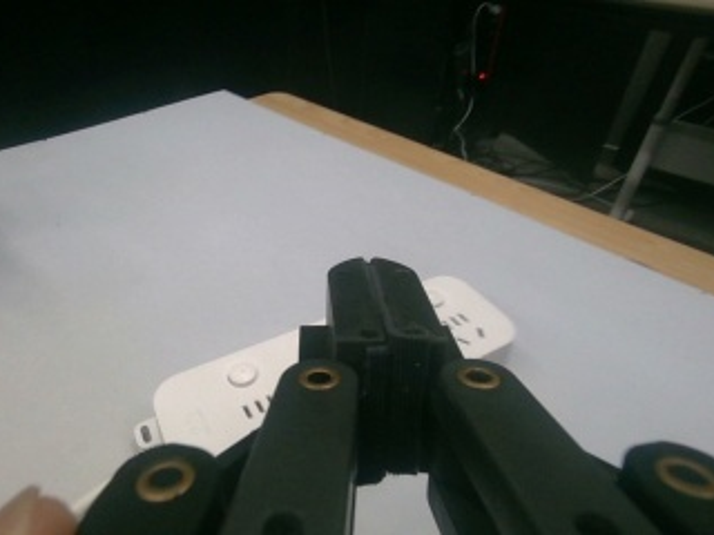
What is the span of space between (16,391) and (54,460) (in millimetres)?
58

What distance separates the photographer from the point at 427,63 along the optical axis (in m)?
1.72

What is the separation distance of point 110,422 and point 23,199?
0.927ft

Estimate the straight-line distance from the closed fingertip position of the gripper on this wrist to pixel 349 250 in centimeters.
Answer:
28.9

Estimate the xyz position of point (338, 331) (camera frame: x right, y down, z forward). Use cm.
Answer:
(-0.3, 1.0, 8.0)

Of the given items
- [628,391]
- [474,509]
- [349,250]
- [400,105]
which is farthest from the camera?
[400,105]

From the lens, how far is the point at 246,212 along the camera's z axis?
1.422 feet

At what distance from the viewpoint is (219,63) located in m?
1.40

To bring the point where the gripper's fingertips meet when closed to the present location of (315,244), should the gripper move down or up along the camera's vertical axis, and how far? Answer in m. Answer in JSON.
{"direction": "up", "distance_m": 0.026}

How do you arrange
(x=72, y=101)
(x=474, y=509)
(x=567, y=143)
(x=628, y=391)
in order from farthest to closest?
(x=567, y=143), (x=72, y=101), (x=628, y=391), (x=474, y=509)

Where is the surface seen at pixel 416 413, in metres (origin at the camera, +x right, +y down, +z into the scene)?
(0.009, 0.024, 0.080)

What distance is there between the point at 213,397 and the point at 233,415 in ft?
0.05

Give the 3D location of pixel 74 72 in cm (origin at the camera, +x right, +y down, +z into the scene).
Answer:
(-65.4, -45.4, 106.5)

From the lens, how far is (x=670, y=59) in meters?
1.80

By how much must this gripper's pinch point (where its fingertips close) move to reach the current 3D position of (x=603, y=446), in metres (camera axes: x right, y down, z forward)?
(0.135, 0.092, 0.164)

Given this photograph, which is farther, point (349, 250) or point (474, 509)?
point (349, 250)

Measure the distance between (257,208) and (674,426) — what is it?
0.34m

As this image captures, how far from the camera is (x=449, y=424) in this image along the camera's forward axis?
0.07 metres

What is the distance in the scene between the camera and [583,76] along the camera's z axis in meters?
1.94

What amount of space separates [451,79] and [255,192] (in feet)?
5.98

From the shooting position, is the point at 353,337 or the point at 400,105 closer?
the point at 353,337

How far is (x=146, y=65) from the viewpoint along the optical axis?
3.957 ft

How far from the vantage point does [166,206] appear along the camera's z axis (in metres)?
0.43

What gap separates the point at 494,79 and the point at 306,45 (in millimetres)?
1025

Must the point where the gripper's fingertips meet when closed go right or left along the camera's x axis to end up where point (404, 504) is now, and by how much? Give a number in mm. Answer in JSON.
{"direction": "right", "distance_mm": 24}

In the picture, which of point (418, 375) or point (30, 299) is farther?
point (30, 299)

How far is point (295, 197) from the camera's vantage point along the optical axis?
465mm
